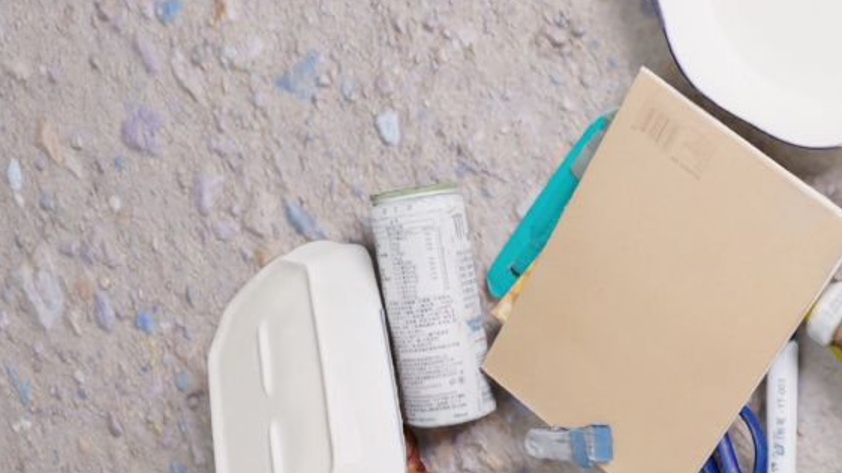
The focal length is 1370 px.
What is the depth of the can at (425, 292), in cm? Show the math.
Opposite edges: (411, 190), (453, 426)
True size ≈ 14.9 cm
Size in the image = √((453 - 411)² + (426 - 190)²) = 240 px
Depth = focal length × true size / size in the image = 1370 × 14.9 / 240 = 85.1 cm
